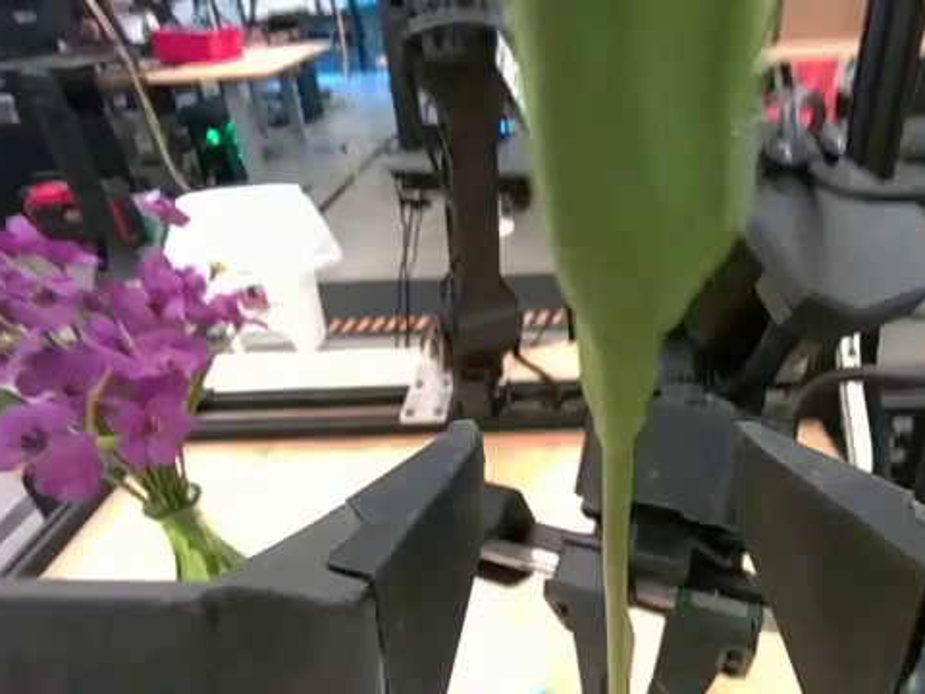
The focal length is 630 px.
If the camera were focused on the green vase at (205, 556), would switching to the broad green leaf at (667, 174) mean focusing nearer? Yes.
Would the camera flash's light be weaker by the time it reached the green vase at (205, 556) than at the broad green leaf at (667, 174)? Yes.
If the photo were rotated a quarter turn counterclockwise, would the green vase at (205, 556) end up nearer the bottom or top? Bottom.
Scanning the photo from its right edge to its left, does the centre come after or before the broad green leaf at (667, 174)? After.
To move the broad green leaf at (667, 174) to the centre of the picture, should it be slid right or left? Left.
